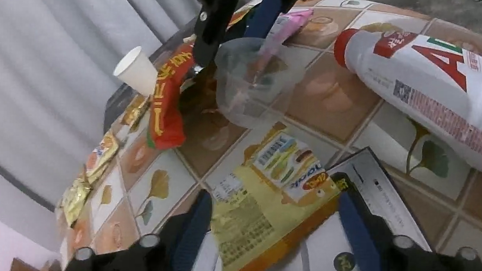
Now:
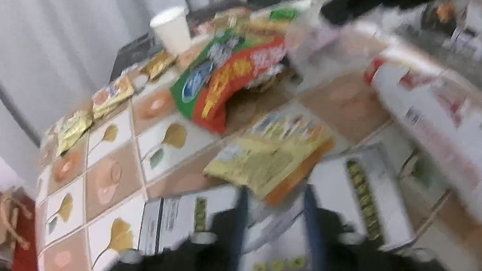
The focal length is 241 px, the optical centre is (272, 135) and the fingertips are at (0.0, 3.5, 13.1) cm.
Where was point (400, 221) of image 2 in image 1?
[415, 231]
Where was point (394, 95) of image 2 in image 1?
[373, 69]
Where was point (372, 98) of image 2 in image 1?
[354, 80]
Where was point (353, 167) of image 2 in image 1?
[344, 180]
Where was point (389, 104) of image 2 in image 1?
[372, 82]
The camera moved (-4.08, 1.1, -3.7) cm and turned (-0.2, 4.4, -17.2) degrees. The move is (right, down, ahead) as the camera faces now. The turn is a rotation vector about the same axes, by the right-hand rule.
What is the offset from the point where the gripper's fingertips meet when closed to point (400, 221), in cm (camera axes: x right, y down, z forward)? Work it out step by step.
Match in image 1: (415, 231)
Lens distortion: too large to triangulate
Depth by eye ≈ 13.6 cm
Right of the camera ≈ 8.5 cm
Down from the camera ≈ 5.8 cm
From the fingertips = (right, down, depth) - fingertips = (8.5, 5.8, 13.6) - (0.0, 3.5, 13.1) = (8.5, 2.3, 0.5) cm
Between the fingers? no
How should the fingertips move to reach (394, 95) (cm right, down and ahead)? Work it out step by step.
Match in image 1: (373, 69)
Lens distortion: too large to triangulate
Depth by eye ≈ 19.9 cm
Right of the camera ≈ 11.2 cm
Down from the camera ≈ -3.7 cm
From the fingertips = (right, down, depth) - fingertips = (11.2, -3.7, 19.9) - (0.0, 3.5, 13.1) = (11.2, -7.2, 6.8) cm
Between the fingers? no
